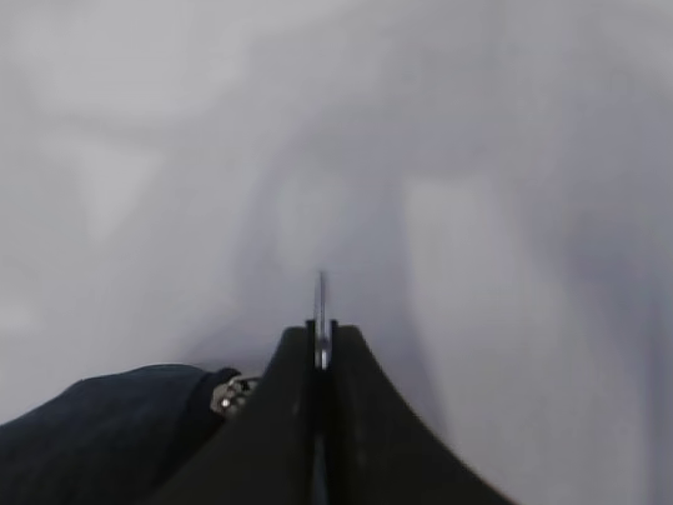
lens-to-point (556,224) distance = 0.242 m
point (79,208) depth value = 0.305 m
greater camera distance (point (511,306), point (122,344)) = Point (122,344)
point (85,154) vs point (649,249) farther = Point (85,154)
